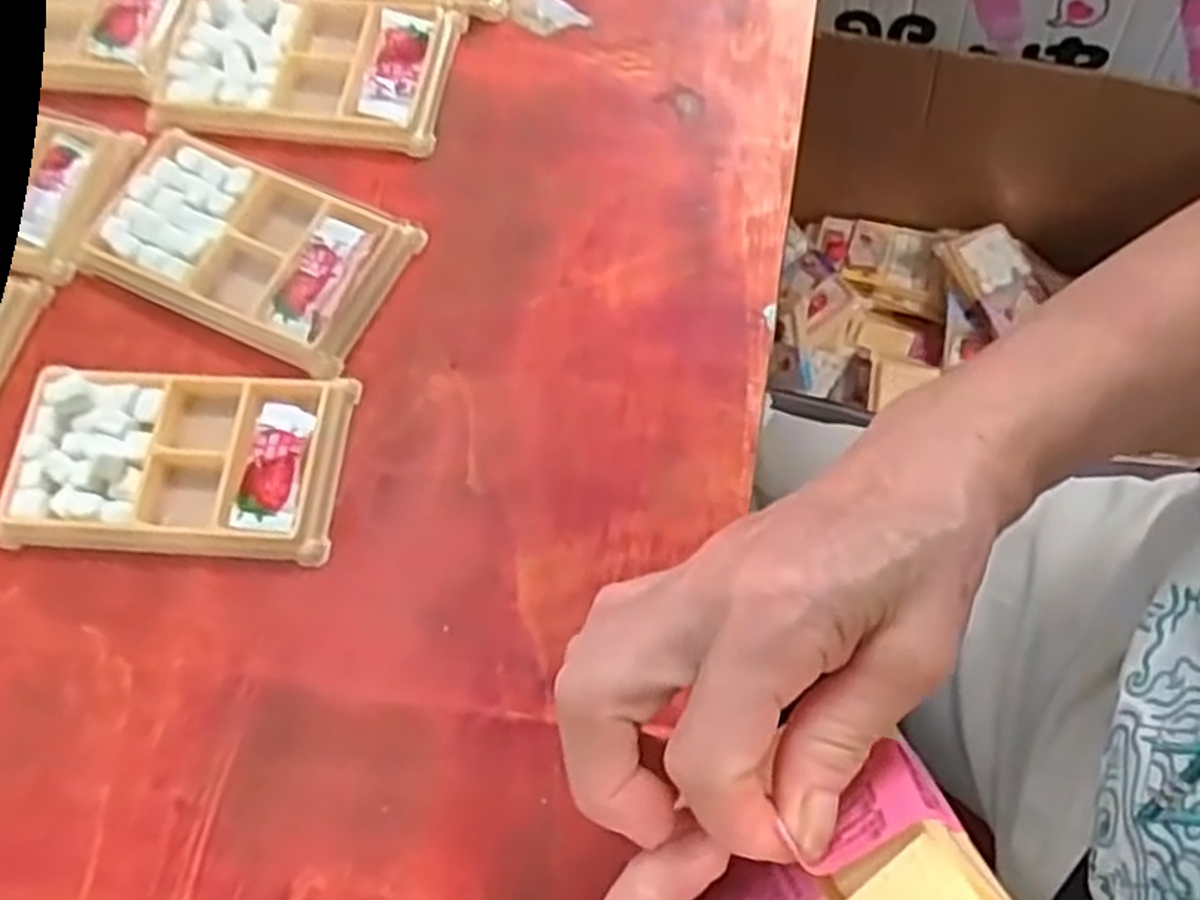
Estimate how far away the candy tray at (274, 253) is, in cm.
43.1
